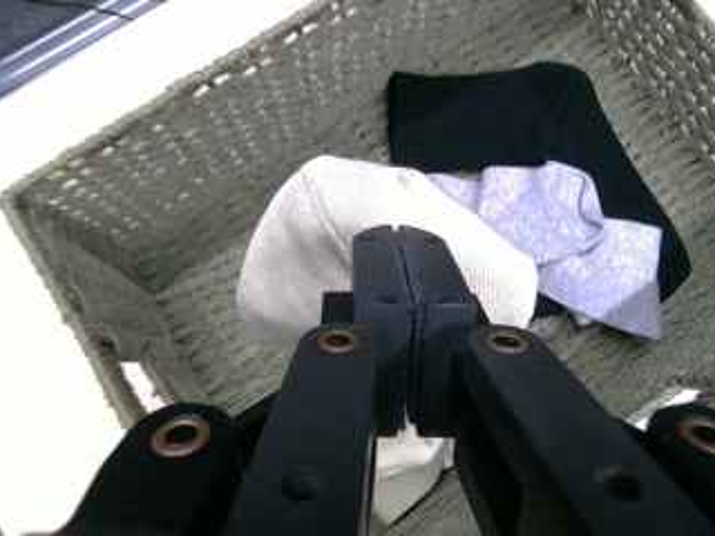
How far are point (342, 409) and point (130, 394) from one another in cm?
18.7

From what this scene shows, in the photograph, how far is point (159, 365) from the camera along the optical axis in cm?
26.1

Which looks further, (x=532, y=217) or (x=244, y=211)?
(x=244, y=211)

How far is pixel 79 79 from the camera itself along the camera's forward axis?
0.365 m

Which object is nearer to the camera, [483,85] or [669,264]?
[669,264]

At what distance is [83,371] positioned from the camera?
12.84 inches

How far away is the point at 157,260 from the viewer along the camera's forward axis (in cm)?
33.2

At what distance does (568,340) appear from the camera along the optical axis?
1.035 feet

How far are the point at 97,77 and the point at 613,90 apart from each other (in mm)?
382

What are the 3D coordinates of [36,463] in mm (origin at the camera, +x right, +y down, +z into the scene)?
(-209, 128, 316)

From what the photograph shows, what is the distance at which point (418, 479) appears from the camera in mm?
280

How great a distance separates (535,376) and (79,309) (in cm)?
21.5

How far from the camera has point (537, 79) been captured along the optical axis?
0.342m

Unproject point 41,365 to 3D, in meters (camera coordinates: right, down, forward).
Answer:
(-0.214, 0.066, 0.328)

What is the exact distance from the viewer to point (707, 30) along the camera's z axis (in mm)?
285

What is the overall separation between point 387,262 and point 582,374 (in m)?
0.262

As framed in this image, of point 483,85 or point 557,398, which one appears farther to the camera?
point 483,85
